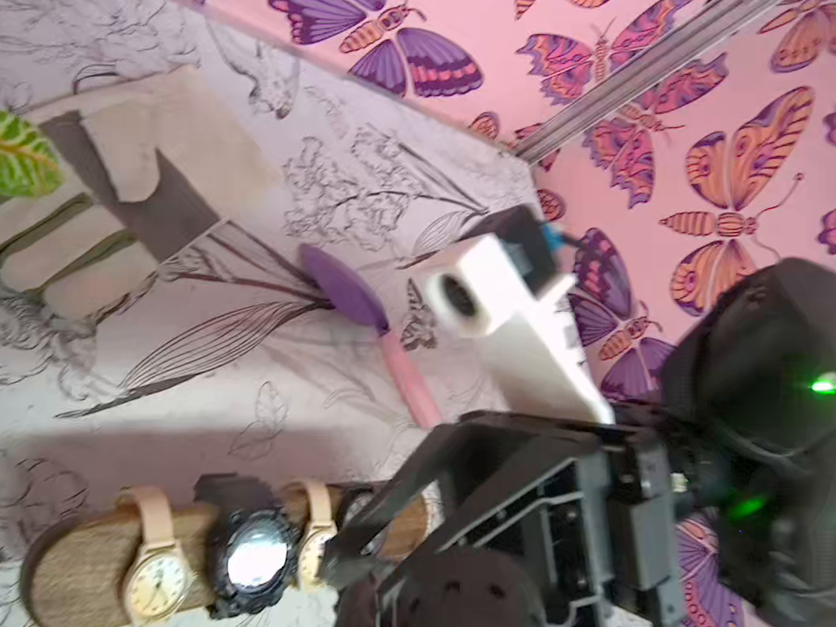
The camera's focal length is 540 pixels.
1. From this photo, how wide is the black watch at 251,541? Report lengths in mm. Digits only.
49
